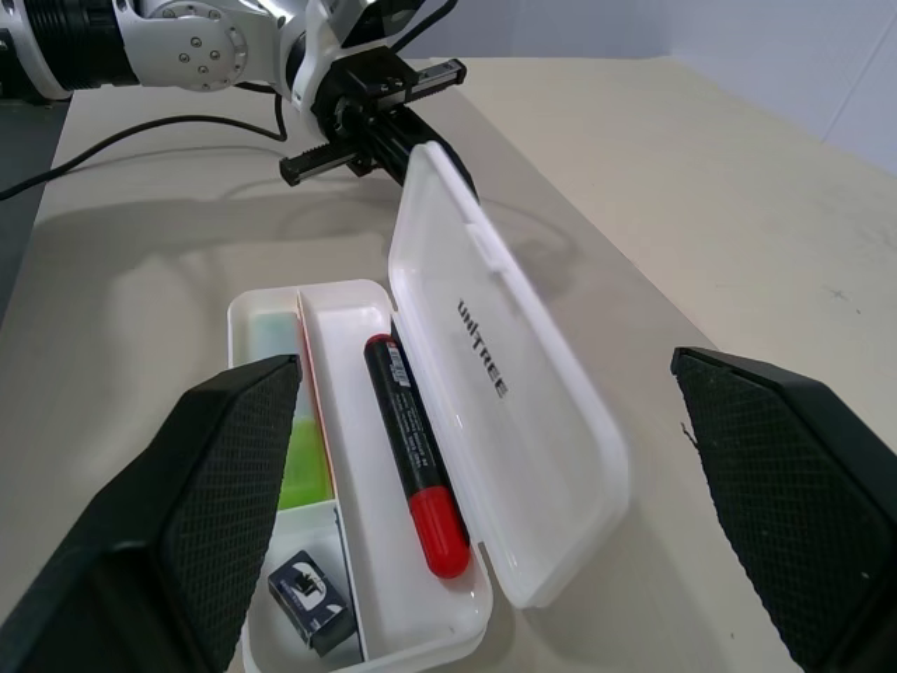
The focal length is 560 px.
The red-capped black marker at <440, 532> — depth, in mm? About 210 millimetres
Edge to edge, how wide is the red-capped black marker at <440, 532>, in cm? About 1.9 centimetres
